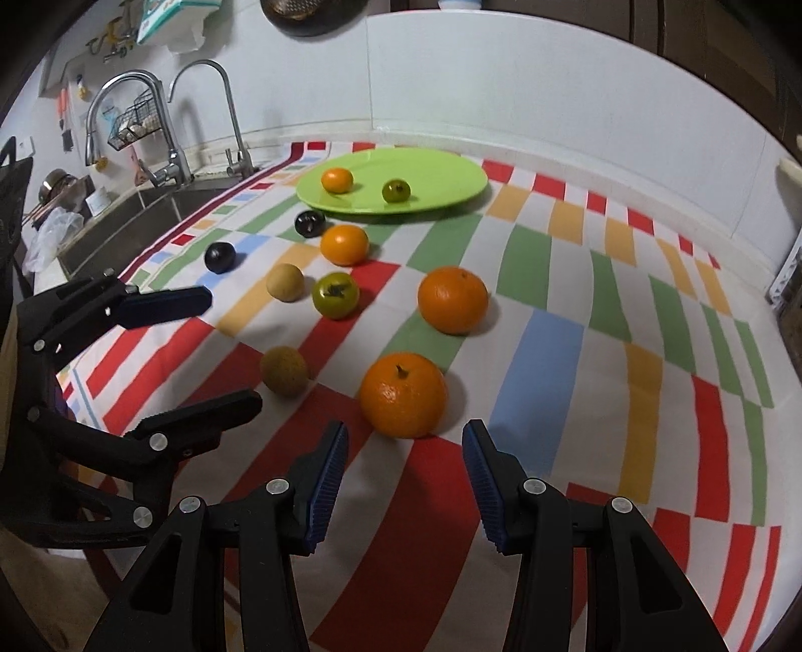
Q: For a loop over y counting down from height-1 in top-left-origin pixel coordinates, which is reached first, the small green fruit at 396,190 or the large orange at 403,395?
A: the large orange
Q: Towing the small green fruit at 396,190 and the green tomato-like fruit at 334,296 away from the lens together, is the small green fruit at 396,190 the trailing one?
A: no
